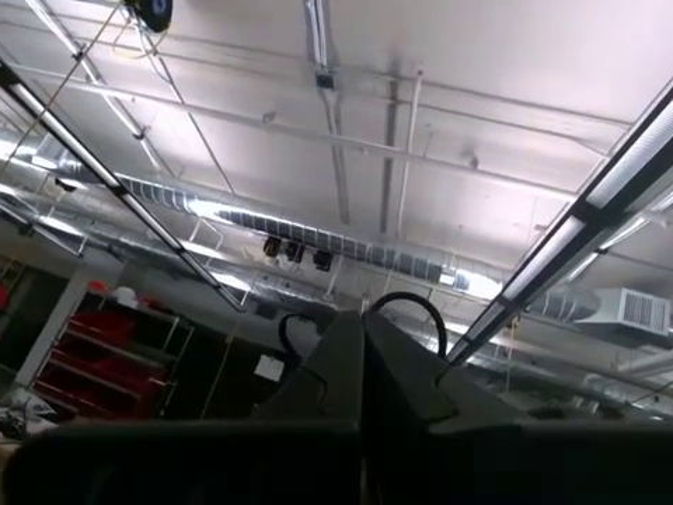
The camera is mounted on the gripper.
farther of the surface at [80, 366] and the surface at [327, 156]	the surface at [80, 366]
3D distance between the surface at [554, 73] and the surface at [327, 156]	1.63 meters
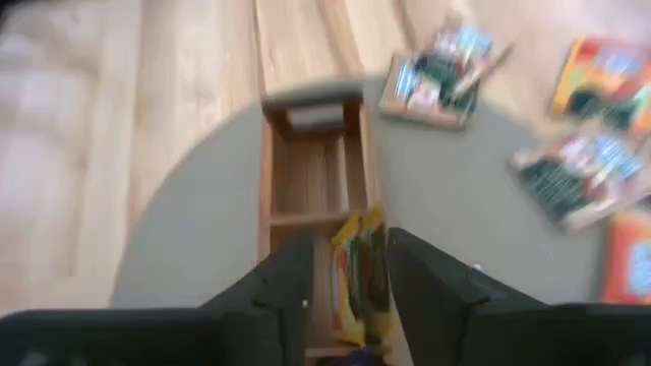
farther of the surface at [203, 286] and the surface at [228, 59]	the surface at [228, 59]
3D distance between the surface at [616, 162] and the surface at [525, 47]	0.12 meters
